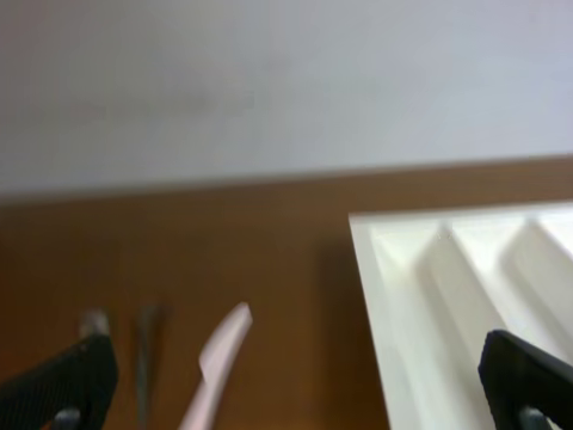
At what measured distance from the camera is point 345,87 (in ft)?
1.863

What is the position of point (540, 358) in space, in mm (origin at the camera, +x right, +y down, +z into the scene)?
(50, 28, 73)

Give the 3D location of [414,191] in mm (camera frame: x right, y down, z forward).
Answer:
(176, -32, 526)

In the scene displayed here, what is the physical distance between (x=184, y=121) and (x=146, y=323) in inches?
13.59

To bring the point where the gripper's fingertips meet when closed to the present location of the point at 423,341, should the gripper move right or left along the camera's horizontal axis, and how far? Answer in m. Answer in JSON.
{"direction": "right", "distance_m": 0.107}

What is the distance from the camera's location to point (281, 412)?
0.267 m

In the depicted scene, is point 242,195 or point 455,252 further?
point 242,195

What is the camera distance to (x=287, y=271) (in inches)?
15.91

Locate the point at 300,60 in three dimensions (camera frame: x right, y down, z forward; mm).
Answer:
(20, -220, 552)

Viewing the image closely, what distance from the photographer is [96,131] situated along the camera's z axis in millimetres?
615

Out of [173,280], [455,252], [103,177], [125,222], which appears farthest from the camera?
[103,177]

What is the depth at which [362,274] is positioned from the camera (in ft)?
1.021

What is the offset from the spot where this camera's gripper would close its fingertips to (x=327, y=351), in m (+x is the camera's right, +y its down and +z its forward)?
(0.031, 0.075, 0.213)

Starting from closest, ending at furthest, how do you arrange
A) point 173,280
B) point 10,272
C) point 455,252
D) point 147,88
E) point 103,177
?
1. point 455,252
2. point 173,280
3. point 10,272
4. point 147,88
5. point 103,177

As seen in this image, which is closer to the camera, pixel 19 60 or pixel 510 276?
pixel 510 276

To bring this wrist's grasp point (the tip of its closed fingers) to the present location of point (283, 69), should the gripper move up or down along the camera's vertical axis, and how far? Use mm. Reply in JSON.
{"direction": "up", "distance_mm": 243}

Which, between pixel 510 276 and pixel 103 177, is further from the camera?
pixel 103 177

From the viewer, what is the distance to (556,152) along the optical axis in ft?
1.951

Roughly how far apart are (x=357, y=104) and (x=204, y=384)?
17.43 inches

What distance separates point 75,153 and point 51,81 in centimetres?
11.2

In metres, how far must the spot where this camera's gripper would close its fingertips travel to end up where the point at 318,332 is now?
0.242

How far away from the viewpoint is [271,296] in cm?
37.1

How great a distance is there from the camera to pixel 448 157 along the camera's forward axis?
24.17 inches

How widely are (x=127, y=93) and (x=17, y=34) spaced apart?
162mm

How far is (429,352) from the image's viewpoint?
29.3 cm

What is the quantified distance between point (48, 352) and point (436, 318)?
335 millimetres

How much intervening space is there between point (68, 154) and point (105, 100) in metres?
0.118
